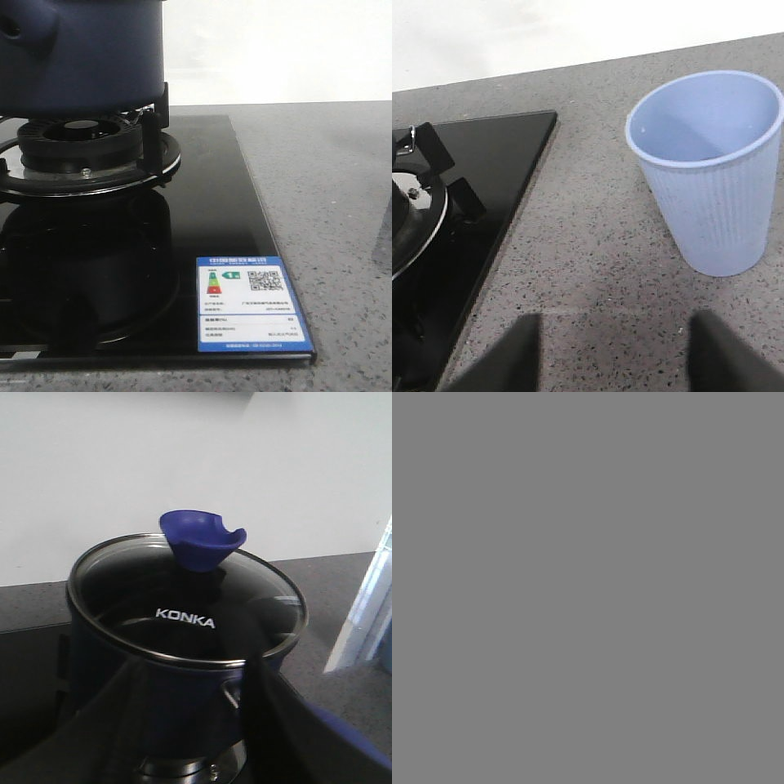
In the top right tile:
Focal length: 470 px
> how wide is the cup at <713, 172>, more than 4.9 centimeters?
yes
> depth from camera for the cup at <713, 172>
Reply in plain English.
The camera is 21.9 centimeters from the cup at <713, 172>.
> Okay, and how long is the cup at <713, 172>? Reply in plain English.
I'd say 12.0 centimeters.
